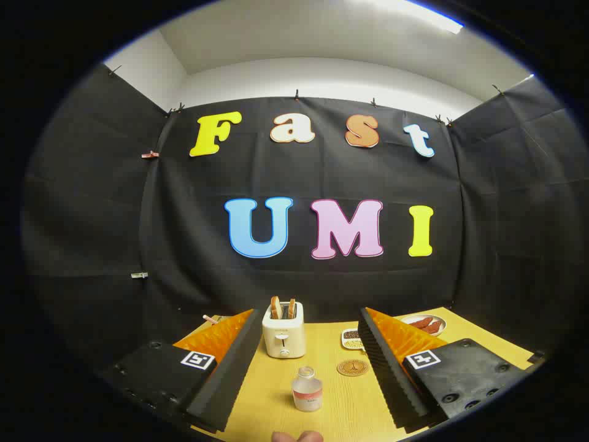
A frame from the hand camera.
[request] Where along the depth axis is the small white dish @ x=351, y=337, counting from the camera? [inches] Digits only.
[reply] 22.4
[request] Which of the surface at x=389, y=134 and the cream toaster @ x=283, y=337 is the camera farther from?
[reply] surface at x=389, y=134
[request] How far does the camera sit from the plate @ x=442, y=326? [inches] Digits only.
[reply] 19.7
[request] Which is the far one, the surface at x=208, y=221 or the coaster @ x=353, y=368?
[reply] surface at x=208, y=221
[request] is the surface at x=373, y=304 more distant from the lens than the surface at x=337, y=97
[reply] No
